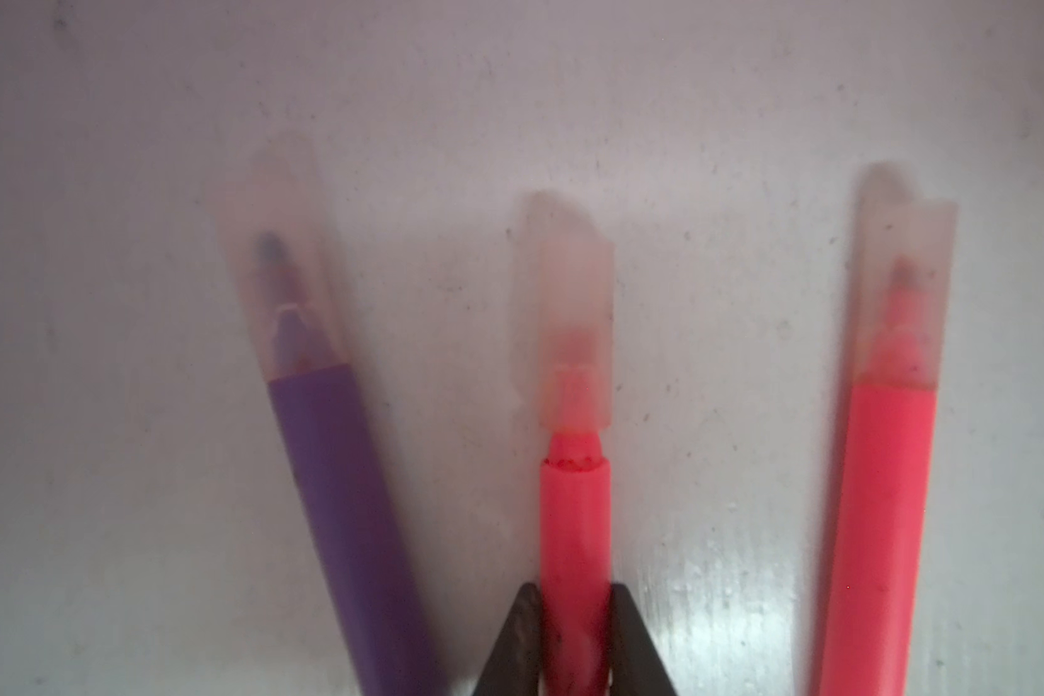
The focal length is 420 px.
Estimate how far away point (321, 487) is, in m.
0.082
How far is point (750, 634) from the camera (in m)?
0.101
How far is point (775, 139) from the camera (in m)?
0.091
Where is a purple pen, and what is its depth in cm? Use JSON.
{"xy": [276, 234], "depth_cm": 8.7}
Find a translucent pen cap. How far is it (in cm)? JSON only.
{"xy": [906, 232], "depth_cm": 9.3}
